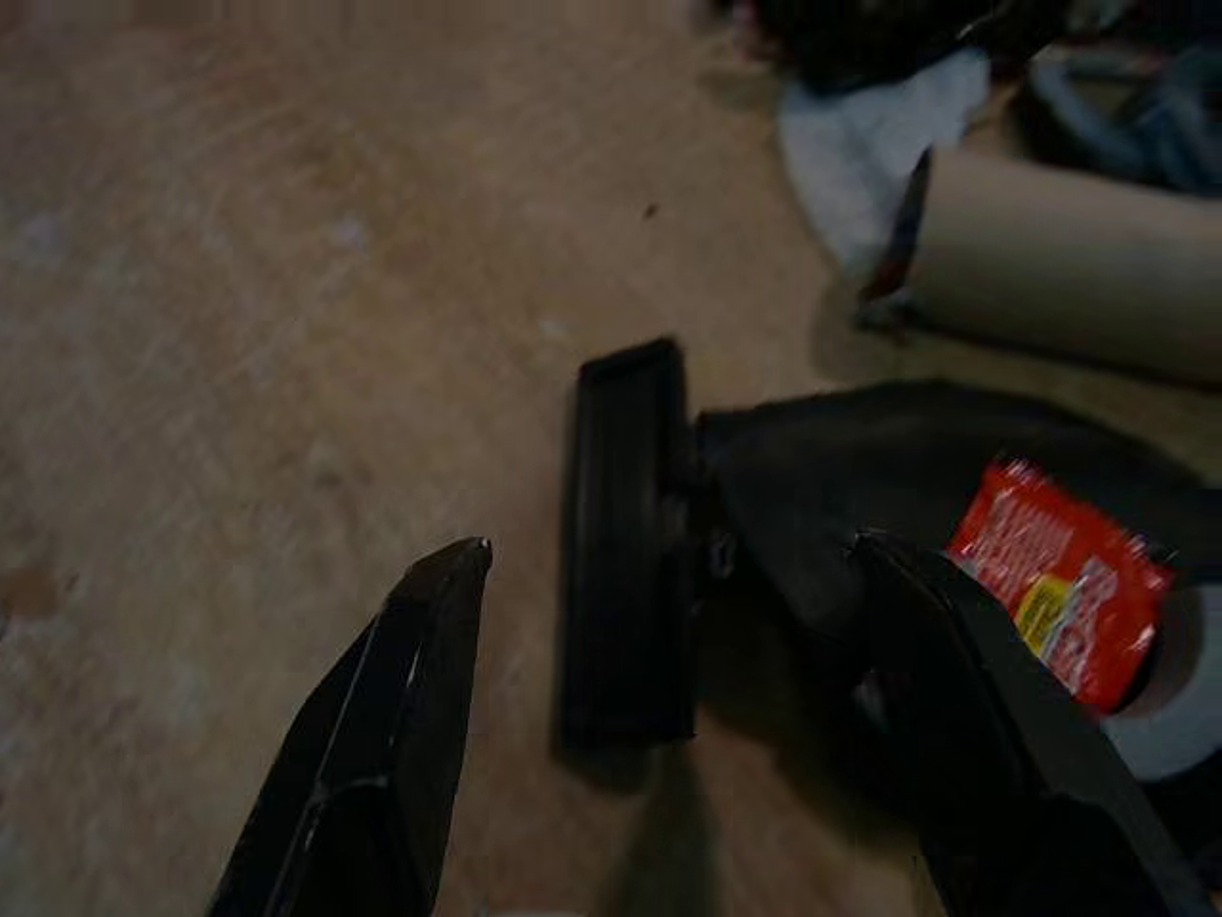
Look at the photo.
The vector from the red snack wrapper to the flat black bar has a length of 7.2 cm.
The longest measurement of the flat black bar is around 7.6 cm.
